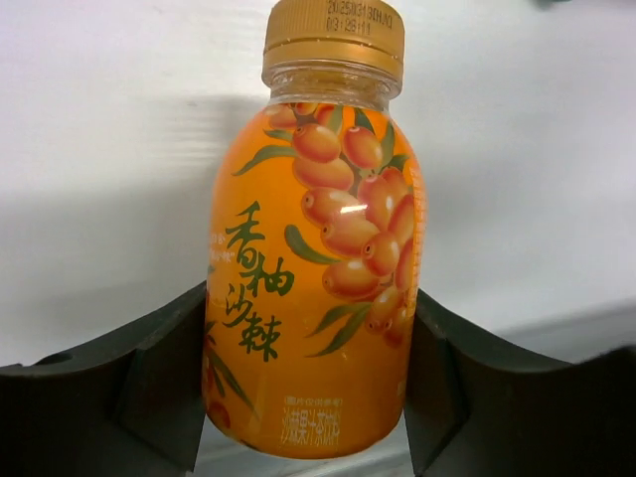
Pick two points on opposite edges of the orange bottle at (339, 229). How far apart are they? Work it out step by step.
Real size ≈ 5.8 cm
Endpoints: (211, 222), (423, 234)
Size in the image = √((423 − 211)² + (234 − 222)²) = 212 px
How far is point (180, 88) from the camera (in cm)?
17.0
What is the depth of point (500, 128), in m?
0.223
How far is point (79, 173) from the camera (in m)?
0.162
